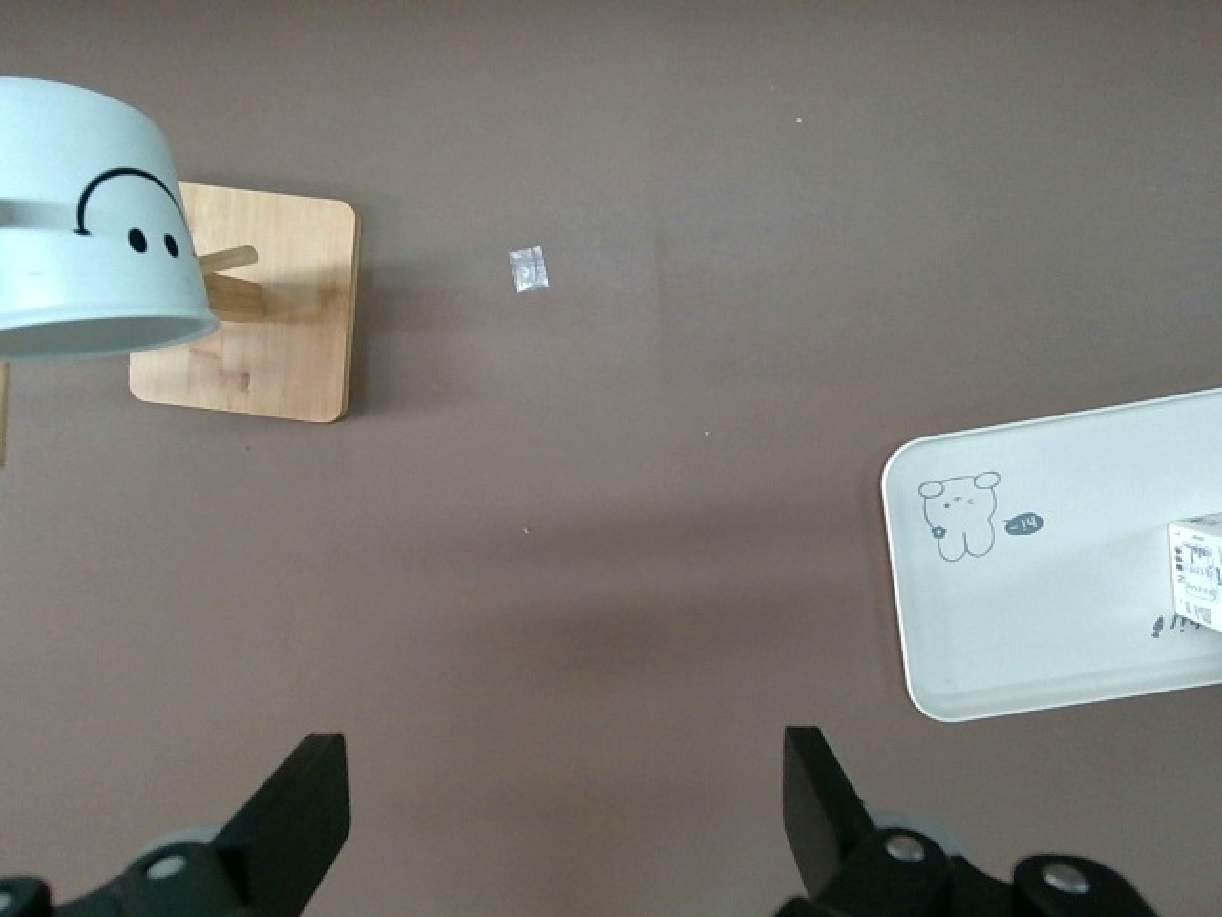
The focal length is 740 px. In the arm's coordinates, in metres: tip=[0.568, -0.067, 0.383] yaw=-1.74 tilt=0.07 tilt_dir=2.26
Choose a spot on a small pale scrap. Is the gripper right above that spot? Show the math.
Small pale scrap: pixel (527, 266)
Going straight down, the gripper lands at: (628, 476)
Offset right in the picture ≈ -0.069 m
Offset up in the picture ≈ 0.153 m
Picture right, in the arm's axes = (cos(yaw), sin(yaw)) = (cos(-1.74), sin(-1.74)) = (-0.168, -0.986)
Picture up, in the arm's axes = (-sin(yaw), cos(yaw)) = (0.986, -0.168)
Move = offset right · picture right + offset up · picture up = -0.069 · (-0.168, -0.986) + 0.153 · (0.986, -0.168) = (0.162, 0.042) m
Goal = tip + move = (0.568, -0.067) + (0.162, 0.042) = (0.730, -0.025) m
Distance to move = √(0.162² + 0.042²) = 0.167 m
Lined up (within 0.02 m)? 0.167 ≥ 0.02, so no
